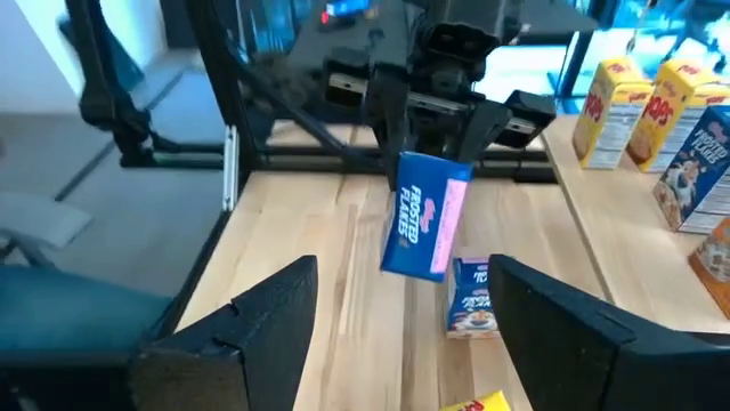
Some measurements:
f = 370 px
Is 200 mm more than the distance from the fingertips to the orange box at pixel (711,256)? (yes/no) No.
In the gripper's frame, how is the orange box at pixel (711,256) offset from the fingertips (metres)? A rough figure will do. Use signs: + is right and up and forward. (0.32, -0.12, 0.22)
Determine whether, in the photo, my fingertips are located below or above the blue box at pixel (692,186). Below.
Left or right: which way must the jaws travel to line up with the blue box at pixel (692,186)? right
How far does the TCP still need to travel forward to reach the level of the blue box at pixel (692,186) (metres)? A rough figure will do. 0.28
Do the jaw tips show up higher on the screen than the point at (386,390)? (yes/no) Yes.
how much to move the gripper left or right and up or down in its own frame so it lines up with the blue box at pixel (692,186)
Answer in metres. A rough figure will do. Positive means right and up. (0.33, -0.06)
